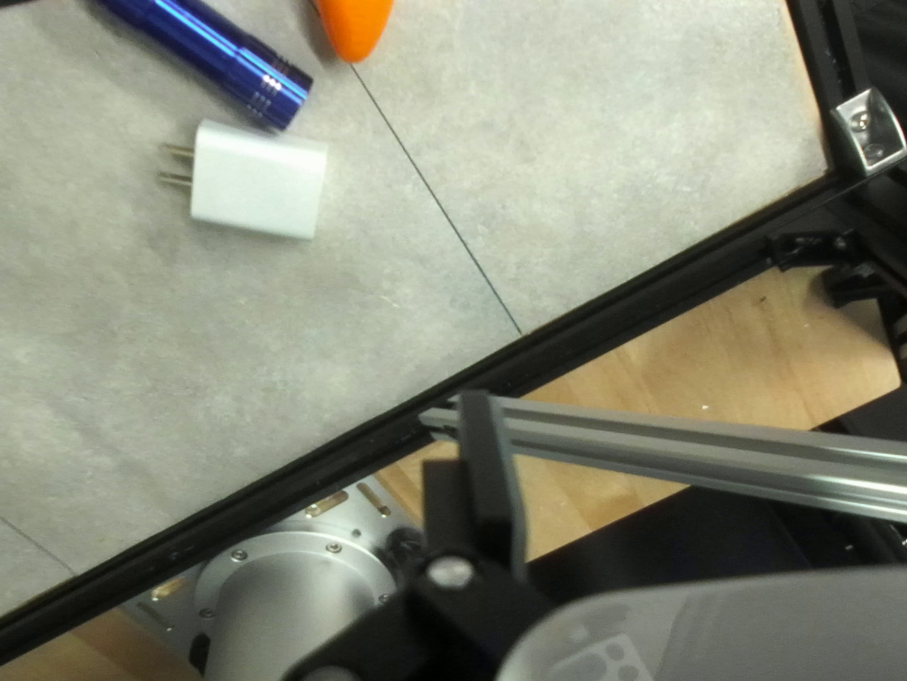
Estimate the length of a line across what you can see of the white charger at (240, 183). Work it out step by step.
Physical size: about 3.9 cm
Endpoints: (233, 225), (249, 131)
Size in pixels = sqrt((249 - 233)^2 + (225 - 131)^2) = 95 px
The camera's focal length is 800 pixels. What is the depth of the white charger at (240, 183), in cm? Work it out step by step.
Distance = focal length * physical size / size in pixels = 800 * 3.9 / 95 = 32.8 cm
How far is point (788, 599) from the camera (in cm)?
8.0
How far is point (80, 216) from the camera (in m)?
0.354
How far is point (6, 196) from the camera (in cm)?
34.6
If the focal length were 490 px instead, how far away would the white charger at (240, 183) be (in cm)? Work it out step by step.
Distance = focal length * physical size / size in pixels = 490 * 3.9 / 95 = 20.1 cm
